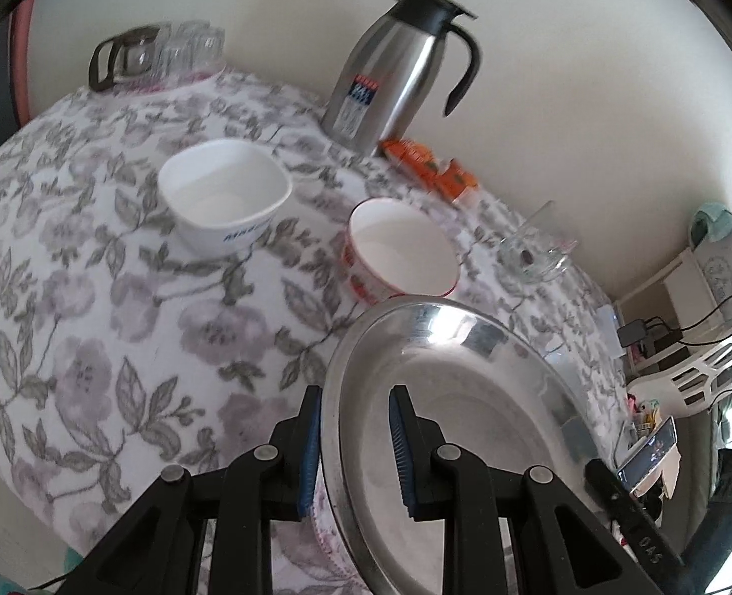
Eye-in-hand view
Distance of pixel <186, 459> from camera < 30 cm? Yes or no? yes
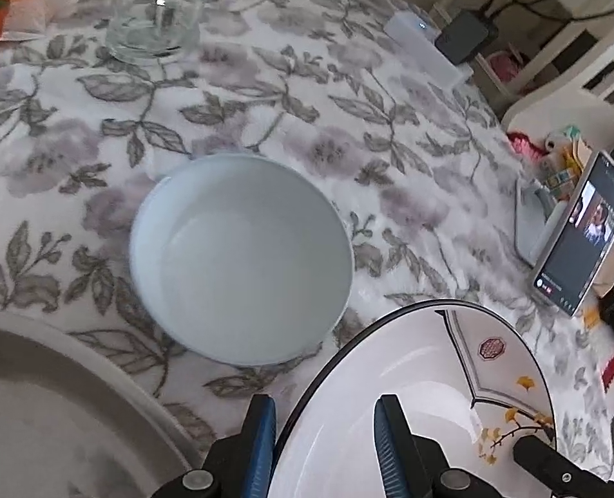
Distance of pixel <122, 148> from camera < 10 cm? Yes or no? no
